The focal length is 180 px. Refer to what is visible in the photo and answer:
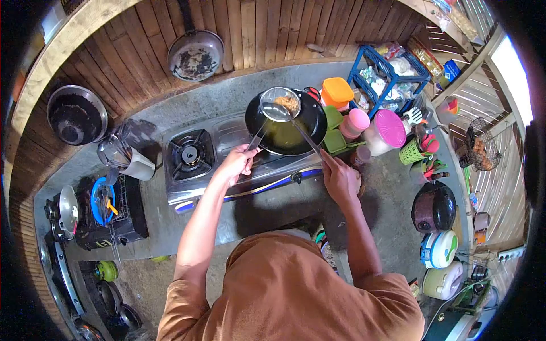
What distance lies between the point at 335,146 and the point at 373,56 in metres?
0.500

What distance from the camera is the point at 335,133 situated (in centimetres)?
80.9

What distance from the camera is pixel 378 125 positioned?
0.711 m

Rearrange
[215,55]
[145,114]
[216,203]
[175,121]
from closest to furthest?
[216,203] < [215,55] < [145,114] < [175,121]

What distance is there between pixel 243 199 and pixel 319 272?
1.741ft

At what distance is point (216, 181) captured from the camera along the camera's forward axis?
1.238 ft

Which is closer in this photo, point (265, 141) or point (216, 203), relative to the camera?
point (216, 203)

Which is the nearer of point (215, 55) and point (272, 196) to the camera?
point (215, 55)

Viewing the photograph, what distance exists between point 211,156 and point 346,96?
0.712 meters

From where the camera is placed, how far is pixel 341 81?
0.756m

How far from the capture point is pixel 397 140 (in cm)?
69.6

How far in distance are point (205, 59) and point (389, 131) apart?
84.2 cm

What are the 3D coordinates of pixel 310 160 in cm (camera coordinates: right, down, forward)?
(16.9, -1.7, 73.7)

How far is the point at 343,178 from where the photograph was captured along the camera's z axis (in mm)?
385

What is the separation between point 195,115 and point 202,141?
0.160 m

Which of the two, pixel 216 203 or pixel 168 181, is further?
pixel 168 181

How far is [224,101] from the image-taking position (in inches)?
30.51

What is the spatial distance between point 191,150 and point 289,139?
427mm

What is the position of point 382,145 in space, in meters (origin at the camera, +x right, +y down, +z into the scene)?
(0.561, -0.095, 0.753)

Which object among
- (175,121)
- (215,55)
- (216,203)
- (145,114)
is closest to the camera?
(216,203)

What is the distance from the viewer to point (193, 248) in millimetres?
326

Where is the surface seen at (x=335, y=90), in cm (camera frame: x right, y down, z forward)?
(31.9, -36.5, 77.3)

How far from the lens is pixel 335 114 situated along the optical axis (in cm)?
81.1
